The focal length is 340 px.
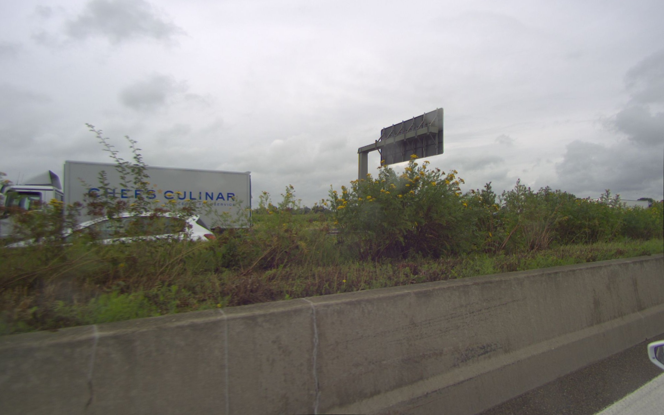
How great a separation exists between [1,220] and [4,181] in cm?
34

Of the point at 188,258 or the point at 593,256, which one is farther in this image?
the point at 593,256

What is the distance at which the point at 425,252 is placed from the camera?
4842mm

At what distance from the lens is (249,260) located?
11.5ft

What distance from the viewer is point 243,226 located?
388 cm

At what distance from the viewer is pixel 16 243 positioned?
118 inches

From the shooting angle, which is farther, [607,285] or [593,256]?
[593,256]

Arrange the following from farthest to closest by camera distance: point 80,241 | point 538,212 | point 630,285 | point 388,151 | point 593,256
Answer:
point 388,151
point 538,212
point 593,256
point 630,285
point 80,241

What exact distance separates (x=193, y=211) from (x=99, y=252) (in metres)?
0.84

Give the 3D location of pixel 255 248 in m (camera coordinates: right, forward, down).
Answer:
(-0.89, 3.80, 0.41)

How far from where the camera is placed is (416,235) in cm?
484

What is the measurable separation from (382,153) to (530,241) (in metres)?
22.1

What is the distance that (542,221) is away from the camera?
666cm

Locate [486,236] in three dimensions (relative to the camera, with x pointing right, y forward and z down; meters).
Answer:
(2.32, 5.20, 0.39)

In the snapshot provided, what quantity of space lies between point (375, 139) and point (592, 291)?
2448 centimetres

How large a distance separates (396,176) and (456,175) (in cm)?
89

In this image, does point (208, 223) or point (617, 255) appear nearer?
point (208, 223)

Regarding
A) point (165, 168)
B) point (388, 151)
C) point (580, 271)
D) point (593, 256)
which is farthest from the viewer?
point (388, 151)

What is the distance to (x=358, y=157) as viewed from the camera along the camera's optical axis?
2943 cm

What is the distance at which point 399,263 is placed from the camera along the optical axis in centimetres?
376

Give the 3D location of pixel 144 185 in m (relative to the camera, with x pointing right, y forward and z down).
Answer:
(-1.72, 3.07, -0.22)

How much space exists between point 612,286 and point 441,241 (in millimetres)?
2035

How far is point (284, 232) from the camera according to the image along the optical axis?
12.3ft
